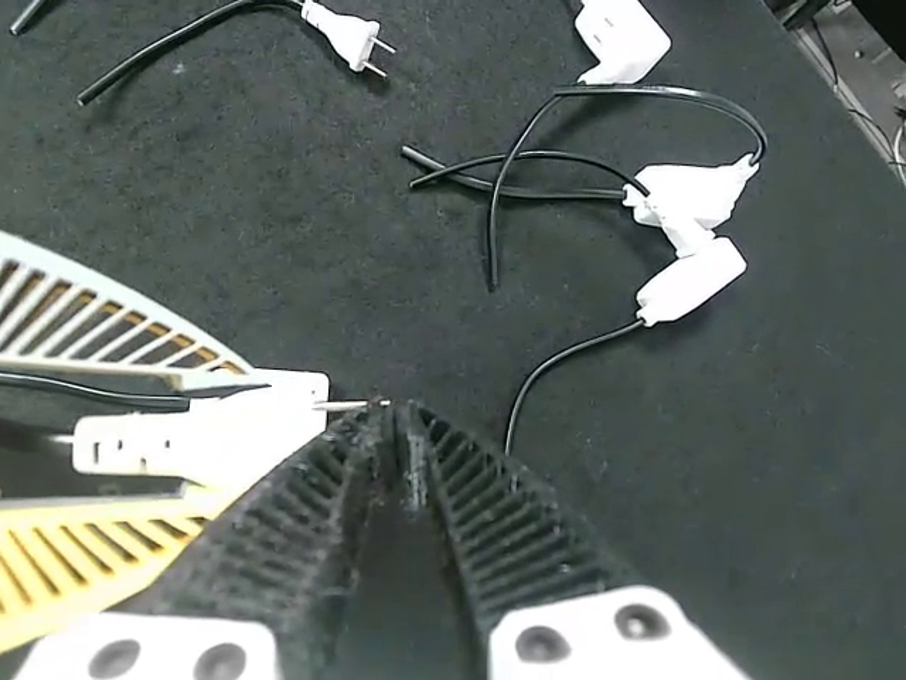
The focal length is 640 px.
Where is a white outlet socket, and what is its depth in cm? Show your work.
Location: (623, 34)
Edge pixels: (585, 42), (671, 42)
Span in the image = 671 - 585 = 86 px
Real span ≈ 4.7 cm
Distance from the camera = focal length · real span / span in the image = 640 · 4.7 / 86 = 35.0 cm
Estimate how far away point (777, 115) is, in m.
0.40
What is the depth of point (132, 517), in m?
0.11
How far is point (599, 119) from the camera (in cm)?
36.8
